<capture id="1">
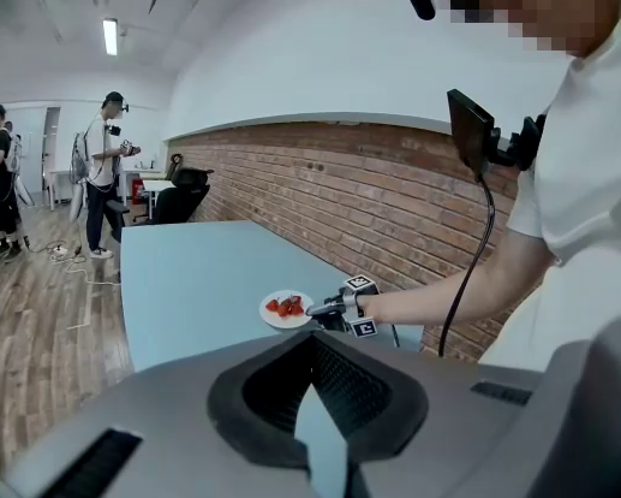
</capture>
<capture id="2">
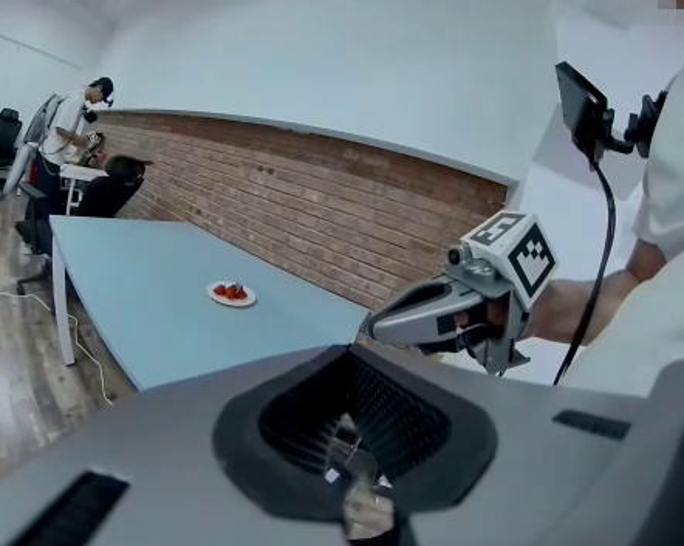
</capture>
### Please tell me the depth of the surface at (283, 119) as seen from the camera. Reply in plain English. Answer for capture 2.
Roughly 85.6 cm.

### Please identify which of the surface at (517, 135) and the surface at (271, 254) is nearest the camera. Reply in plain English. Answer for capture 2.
The surface at (517, 135) is closest.

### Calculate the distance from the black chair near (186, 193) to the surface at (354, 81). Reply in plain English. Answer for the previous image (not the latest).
Close to 116.3 cm.

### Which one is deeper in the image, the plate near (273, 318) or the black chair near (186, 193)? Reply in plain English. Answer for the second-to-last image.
The black chair is the more distant one.

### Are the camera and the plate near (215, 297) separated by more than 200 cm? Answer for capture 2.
No.

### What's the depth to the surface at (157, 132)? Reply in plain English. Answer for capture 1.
The surface at (157, 132) sits about 282.9 cm away.

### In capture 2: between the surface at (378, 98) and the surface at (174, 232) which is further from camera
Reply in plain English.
My answer is the surface at (174, 232).

